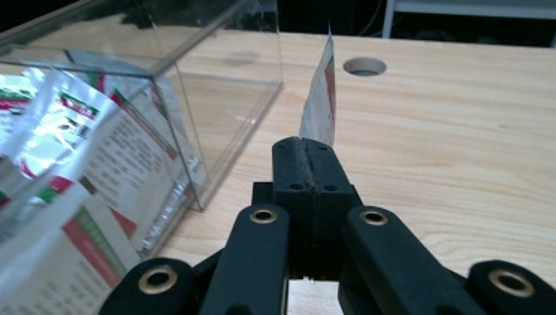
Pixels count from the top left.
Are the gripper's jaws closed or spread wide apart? The jaws are closed together.
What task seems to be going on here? A gripper seems to be moving small packets into or out of a clear container.
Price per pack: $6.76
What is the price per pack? The price per pack is $6.76.
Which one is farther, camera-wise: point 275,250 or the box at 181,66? the box at 181,66
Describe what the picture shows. A black robotic gripper holds a thin packet above a light wooden table, beside a clear box with printed packets in it.
